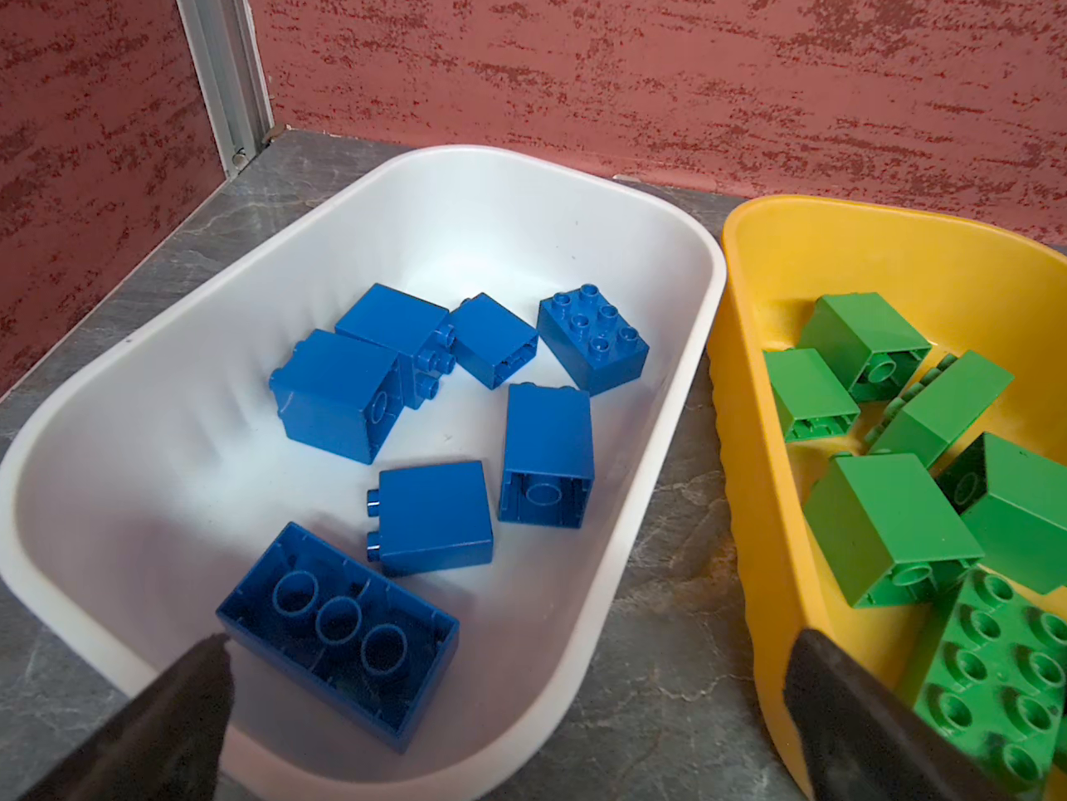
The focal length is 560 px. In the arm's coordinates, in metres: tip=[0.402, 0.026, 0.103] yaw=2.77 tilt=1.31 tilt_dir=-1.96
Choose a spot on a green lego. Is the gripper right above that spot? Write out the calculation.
Green lego: pixel (899, 547)
Going straight down, the gripper lands at: (496, 724)
Gap right in the image ≈ 0.133 m
Gap up in the image ≈ 0.056 m
Image right, in the arm's axes = (cos(yaw), sin(yaw)) = (cos(2.77), sin(2.77)) = (-0.932, 0.363)
Image up, in the arm's axes = (-sin(yaw), cos(yaw)) = (-0.363, -0.932)
Move = gap right * image right + gap up * image up = 0.133 * (-0.932, 0.363) + 0.056 * (-0.363, -0.932) = (-0.144, -0.004) m
Goal = tip + move = (0.402, 0.026) + (-0.144, -0.004) = (0.258, 0.022) m
Length of the move = sqrt((-0.144)^2 + (-0.004)^2) = 0.144 m
Lined up (within 0.02 m)? 0.144 >= 0.02, so no
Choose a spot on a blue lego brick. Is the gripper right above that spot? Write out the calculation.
Blue lego brick: pixel (362, 644)
Going straight down, the gripper lands at: (496, 724)
Gap right in the image ≈ -0.035 m
Gap up in the image ≈ 0.030 m
Image right, in the arm's axes = (cos(yaw), sin(yaw)) = (cos(2.77), sin(2.77)) = (-0.932, 0.363)
Image up, in the arm's axes = (-sin(yaw), cos(yaw)) = (-0.363, -0.932)
Move = gap right * image right + gap up * image up = -0.035 * (-0.932, 0.363) + 0.030 * (-0.363, -0.932) = (0.022, -0.041) m
Goal = tip + move = (0.402, 0.026) + (0.022, -0.041) = (0.424, -0.015) m
Length of the move = sqrt(0.022^2 + (-0.041)^2) = 0.047 m
Lined up (within 0.02 m)? 0.047 >= 0.02, so no
